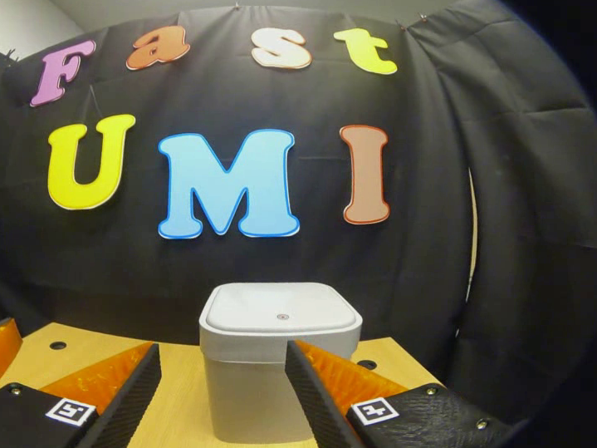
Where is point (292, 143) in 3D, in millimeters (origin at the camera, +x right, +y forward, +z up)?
(-6, 634, 227)

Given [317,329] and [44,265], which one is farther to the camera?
[44,265]

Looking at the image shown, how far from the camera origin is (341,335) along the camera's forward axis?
26.4 centimetres

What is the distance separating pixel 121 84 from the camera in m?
0.552

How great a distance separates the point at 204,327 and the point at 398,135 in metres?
0.752

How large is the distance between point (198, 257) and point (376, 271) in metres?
0.503

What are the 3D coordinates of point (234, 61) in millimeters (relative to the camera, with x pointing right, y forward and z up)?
(-145, 622, 541)

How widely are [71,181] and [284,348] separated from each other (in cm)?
70.8

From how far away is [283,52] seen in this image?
2.148 feet

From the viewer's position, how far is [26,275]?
19.19 inches

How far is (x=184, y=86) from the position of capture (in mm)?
592

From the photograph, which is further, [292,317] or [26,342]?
[26,342]

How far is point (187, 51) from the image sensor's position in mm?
595

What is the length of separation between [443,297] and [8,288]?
146.7 cm

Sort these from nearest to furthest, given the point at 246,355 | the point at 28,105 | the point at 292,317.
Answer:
the point at 246,355, the point at 292,317, the point at 28,105

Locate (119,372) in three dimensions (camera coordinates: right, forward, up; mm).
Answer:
(-77, 81, -79)

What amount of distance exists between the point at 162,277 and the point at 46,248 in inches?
15.90

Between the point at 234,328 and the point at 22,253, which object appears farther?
the point at 22,253

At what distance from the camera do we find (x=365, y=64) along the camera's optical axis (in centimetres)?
69.4

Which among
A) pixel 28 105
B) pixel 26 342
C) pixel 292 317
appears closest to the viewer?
pixel 292 317

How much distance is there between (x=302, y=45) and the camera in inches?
26.32

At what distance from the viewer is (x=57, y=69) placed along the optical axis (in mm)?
477

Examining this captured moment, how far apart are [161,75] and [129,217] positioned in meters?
0.489
